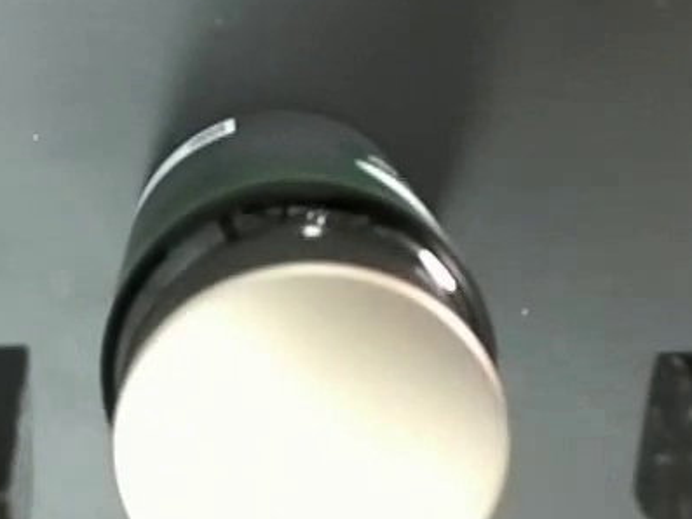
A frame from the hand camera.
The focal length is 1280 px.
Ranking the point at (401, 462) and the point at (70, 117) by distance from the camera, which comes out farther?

point at (70, 117)

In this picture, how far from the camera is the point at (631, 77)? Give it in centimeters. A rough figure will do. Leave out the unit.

29

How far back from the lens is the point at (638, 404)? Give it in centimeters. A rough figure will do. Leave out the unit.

31

